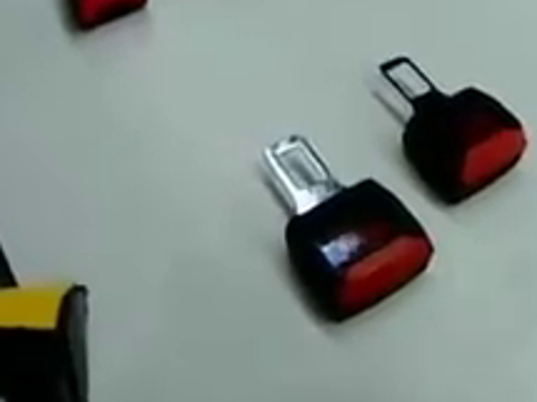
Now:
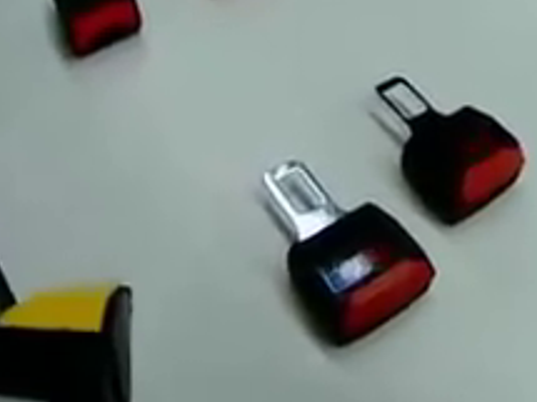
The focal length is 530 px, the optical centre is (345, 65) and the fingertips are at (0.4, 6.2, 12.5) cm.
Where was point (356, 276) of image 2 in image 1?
[354, 251]
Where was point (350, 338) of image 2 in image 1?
[348, 314]
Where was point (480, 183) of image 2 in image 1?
[482, 163]
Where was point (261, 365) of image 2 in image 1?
[258, 342]
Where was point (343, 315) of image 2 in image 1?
[340, 291]
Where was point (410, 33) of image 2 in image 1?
[416, 15]
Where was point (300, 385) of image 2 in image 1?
[298, 364]
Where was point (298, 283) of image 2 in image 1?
[296, 258]
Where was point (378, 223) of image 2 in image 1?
[378, 199]
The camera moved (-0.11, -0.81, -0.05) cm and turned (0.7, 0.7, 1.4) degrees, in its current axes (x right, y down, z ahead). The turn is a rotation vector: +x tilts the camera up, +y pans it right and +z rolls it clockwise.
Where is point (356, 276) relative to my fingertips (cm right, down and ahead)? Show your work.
Match in image 1: (354, 251)
Lens distortion: too large to triangulate
Depth: about 19.6 cm
Right of the camera: about 0.4 cm
Down from the camera: about 8.2 cm
From the fingertips = (right, down, depth) - fingertips = (0.4, 8.2, 19.6) - (0.4, 6.2, 12.5) = (0.0, 2.0, 7.1) cm
Between the fingers? no
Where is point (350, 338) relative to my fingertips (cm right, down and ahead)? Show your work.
Match in image 1: (348, 314)
Lens distortion: too large to triangulate
Depth: about 19.3 cm
Right of the camera: about 0.2 cm
Down from the camera: about 10.9 cm
From the fingertips = (right, down, depth) - fingertips = (0.2, 10.9, 19.3) - (0.4, 6.2, 12.5) = (-0.2, 4.7, 6.8) cm
Between the fingers? no
